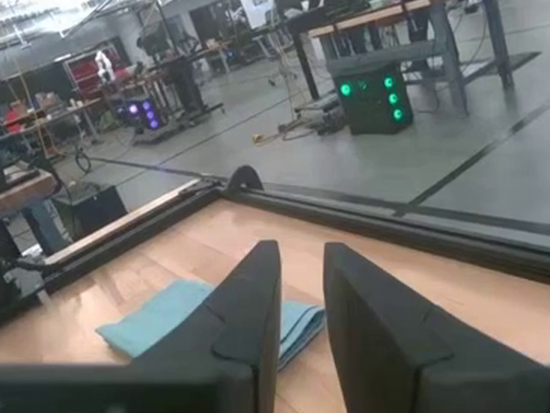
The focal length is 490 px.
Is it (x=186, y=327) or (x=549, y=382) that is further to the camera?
(x=186, y=327)

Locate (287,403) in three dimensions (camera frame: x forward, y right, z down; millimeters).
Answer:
(344, 8, 136)

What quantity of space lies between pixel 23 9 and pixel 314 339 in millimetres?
5112

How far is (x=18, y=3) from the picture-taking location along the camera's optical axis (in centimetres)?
442.0

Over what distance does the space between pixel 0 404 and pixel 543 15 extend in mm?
4677

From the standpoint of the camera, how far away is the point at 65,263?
0.753 metres

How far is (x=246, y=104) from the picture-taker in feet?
17.068

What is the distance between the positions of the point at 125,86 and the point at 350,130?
251.7 centimetres

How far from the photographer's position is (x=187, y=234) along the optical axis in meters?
0.727

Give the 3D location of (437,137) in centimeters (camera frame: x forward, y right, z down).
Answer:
(315.4, 104.5, -44.4)

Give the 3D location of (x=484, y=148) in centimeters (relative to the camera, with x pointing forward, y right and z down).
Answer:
(276.4, 117.7, -32.9)

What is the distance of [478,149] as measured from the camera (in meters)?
2.764

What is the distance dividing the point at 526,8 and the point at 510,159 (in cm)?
206.3

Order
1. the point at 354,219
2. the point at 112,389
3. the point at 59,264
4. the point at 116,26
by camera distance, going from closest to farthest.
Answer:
the point at 112,389
the point at 354,219
the point at 59,264
the point at 116,26

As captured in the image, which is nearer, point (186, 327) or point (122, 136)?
point (186, 327)

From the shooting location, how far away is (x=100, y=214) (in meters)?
2.613

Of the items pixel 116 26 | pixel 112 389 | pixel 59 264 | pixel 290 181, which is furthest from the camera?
pixel 116 26

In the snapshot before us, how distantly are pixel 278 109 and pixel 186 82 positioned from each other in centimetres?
103.3

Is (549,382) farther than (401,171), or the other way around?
(401,171)

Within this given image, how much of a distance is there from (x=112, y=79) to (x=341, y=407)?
5100mm

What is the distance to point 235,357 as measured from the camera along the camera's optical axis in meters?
0.059

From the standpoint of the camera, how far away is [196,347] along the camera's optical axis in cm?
6.1

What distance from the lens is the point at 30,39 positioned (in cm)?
454.6
